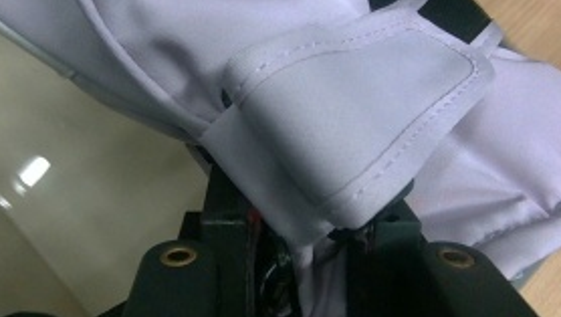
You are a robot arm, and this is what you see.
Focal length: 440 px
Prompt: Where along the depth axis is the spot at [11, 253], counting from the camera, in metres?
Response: 0.171

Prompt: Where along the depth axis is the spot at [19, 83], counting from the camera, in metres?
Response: 0.206

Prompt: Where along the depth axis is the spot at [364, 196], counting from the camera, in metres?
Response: 0.073

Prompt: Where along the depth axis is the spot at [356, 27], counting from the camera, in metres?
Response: 0.087

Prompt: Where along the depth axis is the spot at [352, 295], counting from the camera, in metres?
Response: 0.084

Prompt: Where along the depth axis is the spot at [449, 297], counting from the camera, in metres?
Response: 0.064

